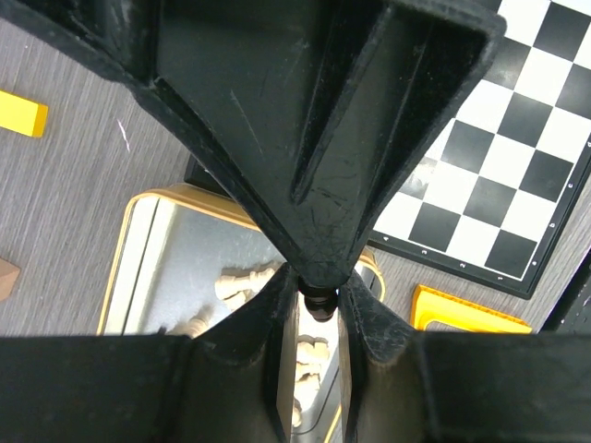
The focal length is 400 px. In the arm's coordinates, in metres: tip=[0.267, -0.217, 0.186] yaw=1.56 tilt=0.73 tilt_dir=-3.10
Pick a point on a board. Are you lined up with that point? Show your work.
Board: pixel (474, 217)
Going straight down, the gripper lands at: (314, 271)
Offset right in the image: about 0.112 m
Offset up in the image: about 0.001 m
Image right, in the arm's axes = (cos(yaw), sin(yaw)) = (cos(1.56), sin(1.56)) = (0.011, 1.000)
Image up, in the arm's axes = (-sin(yaw), cos(yaw)) = (-1.000, 0.011)
Move = offset right * image right + offset up * image up = 0.112 * (0.011, 1.000) + 0.001 * (-1.000, 0.011) = (0.000, 0.112) m
New position = tip + move = (0.267, -0.217) + (0.000, 0.112) = (0.267, -0.105) m
Length of the move = sqrt(0.000^2 + 0.112^2) = 0.112 m
Lined up (within 0.02 m)? 0.112 >= 0.02, so no
